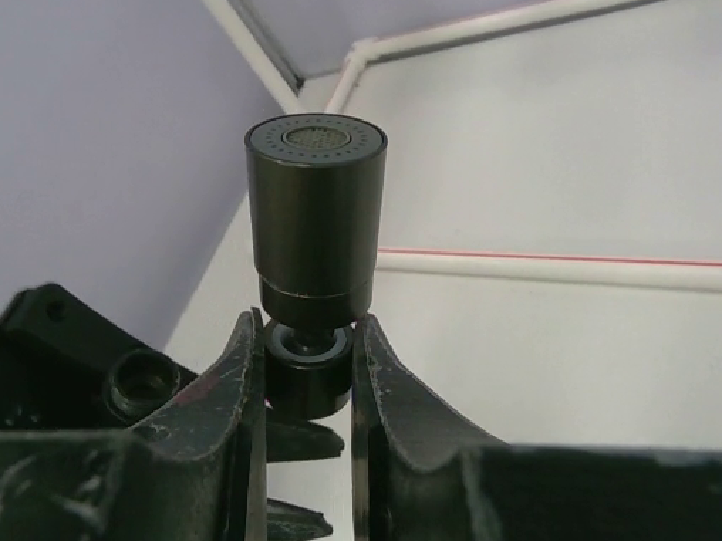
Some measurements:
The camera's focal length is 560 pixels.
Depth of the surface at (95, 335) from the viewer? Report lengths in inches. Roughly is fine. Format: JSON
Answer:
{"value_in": 8}
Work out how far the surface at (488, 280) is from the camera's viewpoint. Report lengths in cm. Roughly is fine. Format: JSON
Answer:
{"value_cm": 54}
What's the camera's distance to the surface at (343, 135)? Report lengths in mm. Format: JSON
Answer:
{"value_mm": 109}
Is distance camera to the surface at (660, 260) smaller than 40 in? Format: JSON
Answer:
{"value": true}
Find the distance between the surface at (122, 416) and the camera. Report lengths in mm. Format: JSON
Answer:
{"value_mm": 178}
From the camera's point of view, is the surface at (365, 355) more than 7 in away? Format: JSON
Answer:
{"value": false}
